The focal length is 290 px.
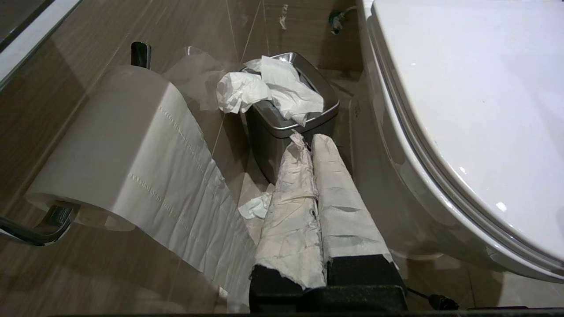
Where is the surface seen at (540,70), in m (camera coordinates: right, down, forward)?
(0.389, -0.139, 0.420)

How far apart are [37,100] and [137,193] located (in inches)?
4.12

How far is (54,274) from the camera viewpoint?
9.03 inches

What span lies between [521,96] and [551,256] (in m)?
0.223

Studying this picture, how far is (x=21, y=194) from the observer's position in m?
0.199

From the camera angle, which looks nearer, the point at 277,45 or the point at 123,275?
the point at 123,275

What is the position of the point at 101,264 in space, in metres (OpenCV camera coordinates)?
(-0.178, 0.101, 0.282)

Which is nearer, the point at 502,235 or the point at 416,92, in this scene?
the point at 502,235

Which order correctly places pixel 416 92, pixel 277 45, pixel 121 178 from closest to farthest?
pixel 121 178
pixel 416 92
pixel 277 45

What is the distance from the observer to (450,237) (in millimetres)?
375

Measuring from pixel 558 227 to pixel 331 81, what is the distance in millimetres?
870

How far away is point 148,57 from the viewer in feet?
0.694

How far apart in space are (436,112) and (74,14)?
1.341 feet

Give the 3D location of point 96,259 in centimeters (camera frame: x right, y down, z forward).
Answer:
(-17.8, 9.3, 27.4)

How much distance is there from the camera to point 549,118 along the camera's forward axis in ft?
1.229

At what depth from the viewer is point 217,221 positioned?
319mm

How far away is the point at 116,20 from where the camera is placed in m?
0.265

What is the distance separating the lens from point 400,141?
0.411 meters

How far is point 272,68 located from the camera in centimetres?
65.2

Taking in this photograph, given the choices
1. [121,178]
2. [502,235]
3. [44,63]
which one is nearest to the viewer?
[121,178]

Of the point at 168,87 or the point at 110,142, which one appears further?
the point at 168,87

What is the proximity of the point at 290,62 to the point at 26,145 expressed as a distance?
0.579m

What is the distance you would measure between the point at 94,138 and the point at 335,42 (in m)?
0.987
